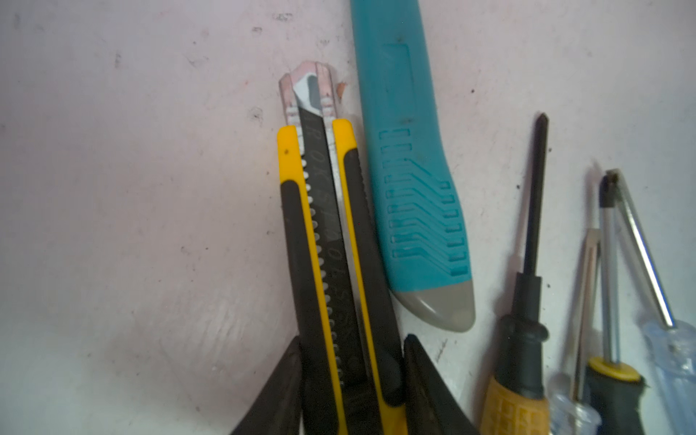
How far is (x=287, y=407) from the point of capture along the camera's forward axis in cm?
6.4

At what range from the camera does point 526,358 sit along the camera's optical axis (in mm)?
94

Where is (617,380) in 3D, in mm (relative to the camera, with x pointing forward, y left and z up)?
(97, -106, -62)

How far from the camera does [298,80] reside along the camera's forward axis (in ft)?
0.295

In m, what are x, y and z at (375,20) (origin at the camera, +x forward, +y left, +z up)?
(0.090, -0.009, 0.067)

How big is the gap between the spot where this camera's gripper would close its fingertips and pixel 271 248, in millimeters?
49

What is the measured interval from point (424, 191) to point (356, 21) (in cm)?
6.5

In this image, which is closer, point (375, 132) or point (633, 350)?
point (375, 132)

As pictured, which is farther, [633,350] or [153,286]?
[633,350]

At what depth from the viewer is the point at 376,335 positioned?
0.263 ft

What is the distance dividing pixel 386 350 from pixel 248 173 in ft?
0.257

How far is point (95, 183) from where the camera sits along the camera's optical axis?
90 mm

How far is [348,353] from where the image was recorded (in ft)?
0.265

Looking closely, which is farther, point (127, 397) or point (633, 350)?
point (633, 350)

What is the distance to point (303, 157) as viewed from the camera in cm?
8.6

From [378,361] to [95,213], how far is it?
0.374 ft

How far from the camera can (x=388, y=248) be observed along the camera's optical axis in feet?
0.286

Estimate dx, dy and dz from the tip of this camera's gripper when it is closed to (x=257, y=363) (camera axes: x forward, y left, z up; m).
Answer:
(0.002, 0.036, -0.005)

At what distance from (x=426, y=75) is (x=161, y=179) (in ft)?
0.353

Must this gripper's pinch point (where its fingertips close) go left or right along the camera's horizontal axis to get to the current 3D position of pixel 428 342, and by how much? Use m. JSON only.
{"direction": "right", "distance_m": 0.034}

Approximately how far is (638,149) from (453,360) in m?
0.127

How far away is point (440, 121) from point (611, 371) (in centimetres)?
11.8

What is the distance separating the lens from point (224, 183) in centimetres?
9.5

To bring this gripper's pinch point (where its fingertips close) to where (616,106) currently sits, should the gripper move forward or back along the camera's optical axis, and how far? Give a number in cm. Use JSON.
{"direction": "forward", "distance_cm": 1.9}

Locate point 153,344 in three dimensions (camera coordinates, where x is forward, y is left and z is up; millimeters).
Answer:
(93, 75, -46)
